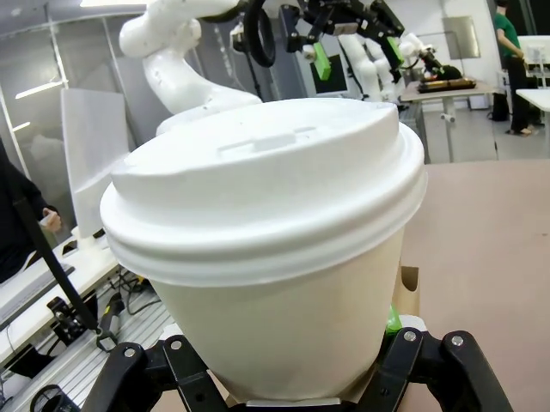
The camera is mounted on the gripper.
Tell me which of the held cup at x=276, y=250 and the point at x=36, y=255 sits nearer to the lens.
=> the held cup at x=276, y=250
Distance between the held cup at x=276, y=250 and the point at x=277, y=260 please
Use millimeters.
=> approximately 2 millimeters
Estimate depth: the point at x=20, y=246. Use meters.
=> approximately 1.046 meters
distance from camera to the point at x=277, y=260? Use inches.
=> approximately 2.1 inches
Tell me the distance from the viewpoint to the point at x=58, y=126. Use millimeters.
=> approximately 2176 millimeters
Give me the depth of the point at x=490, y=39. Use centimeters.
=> approximately 385.5 centimeters
